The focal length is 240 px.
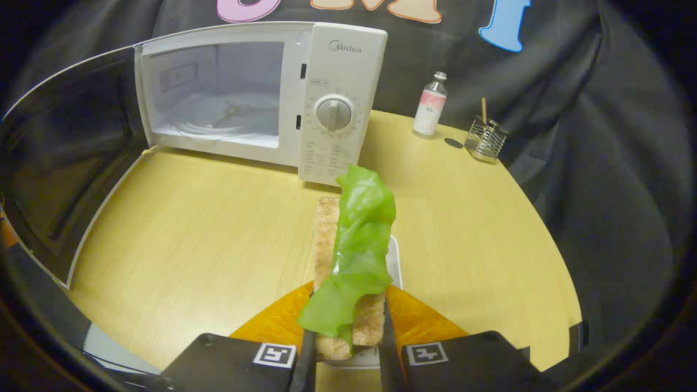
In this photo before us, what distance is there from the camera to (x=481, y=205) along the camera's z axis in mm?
379

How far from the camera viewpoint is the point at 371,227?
113mm

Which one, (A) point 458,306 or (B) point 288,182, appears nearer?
(A) point 458,306

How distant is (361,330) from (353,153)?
9.83 inches

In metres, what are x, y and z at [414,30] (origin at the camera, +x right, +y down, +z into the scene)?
(0.183, -0.511, 0.464)

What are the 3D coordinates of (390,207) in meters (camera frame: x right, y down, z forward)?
(0.022, 0.007, 0.118)

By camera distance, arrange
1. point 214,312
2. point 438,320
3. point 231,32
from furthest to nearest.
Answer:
point 231,32 → point 214,312 → point 438,320

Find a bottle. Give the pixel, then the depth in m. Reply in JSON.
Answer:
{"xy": [430, 103], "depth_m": 0.503}

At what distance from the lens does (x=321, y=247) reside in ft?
0.414

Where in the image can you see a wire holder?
(485, 138)

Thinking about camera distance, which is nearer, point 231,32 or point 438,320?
point 438,320

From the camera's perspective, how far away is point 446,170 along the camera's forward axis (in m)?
0.455

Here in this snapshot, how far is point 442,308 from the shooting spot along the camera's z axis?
21.6cm

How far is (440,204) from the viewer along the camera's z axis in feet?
1.189

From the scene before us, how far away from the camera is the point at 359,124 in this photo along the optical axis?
0.268 m

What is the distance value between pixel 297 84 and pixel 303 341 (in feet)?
0.970

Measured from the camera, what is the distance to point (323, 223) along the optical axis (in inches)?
5.48

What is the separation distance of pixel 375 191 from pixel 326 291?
0.196ft

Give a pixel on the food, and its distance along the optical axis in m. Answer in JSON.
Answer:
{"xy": [352, 262], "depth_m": 0.105}

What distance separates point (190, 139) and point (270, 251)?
0.274m

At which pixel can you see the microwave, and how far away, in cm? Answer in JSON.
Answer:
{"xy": [257, 98], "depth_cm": 36.8}
